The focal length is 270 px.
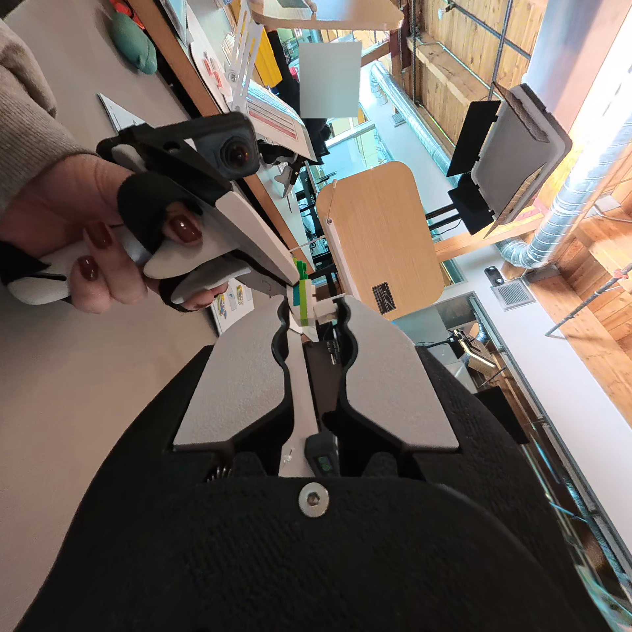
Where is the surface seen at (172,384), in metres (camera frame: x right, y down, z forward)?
(-0.043, 0.020, 0.079)

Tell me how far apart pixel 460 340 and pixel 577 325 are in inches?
113.74

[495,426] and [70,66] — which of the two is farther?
[70,66]

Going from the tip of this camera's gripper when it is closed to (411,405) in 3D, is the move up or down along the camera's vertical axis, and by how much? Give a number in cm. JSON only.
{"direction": "down", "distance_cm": 3.3}

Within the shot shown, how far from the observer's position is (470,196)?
0.839 metres

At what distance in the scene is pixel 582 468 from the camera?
2.866 meters

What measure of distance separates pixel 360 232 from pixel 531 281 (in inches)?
167.74

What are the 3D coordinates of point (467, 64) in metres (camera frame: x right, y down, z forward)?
(2.275, -3.771, 3.979)

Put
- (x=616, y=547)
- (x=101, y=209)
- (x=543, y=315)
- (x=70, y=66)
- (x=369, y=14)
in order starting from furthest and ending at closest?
(x=543, y=315)
(x=616, y=547)
(x=369, y=14)
(x=70, y=66)
(x=101, y=209)

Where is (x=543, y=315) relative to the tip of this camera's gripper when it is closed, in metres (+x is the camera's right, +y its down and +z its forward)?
(3.045, 0.006, 3.397)

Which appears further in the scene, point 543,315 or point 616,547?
point 543,315

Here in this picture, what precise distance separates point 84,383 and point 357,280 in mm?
524

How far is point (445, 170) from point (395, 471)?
4957 millimetres

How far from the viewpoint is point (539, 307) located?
359.1 centimetres

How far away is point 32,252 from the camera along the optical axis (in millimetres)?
138

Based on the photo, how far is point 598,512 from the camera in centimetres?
276.2

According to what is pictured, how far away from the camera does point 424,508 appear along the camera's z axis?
49 mm

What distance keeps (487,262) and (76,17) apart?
476.1 centimetres

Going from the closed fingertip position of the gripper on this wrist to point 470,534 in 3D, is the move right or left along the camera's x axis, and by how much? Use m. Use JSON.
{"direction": "right", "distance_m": 0.027}

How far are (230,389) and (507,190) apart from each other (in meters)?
0.905

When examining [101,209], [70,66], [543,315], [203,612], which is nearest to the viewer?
[203,612]

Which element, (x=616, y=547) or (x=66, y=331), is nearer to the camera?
(x=66, y=331)

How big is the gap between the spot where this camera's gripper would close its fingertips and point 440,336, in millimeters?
4270

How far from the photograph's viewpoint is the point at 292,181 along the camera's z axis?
77.1cm

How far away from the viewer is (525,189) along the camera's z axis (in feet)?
2.044

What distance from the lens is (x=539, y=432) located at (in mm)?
3287

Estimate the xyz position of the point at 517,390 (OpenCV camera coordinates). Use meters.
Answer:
(2.684, 0.995, 3.524)
